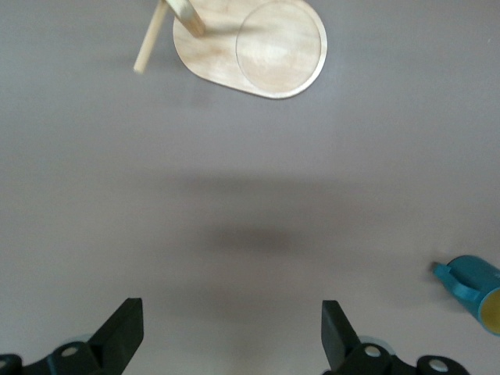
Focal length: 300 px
Give the lateral move that would center the gripper on the cup. Reply in plain English. The side offset from the fingertips to the cup works out to 32.7 cm right.
What's the approach-axis offset to the cup from the fingertips? Reply in plain English. Moving straight along its axis, the tool tip reaches the level of the cup after 26.6 cm.
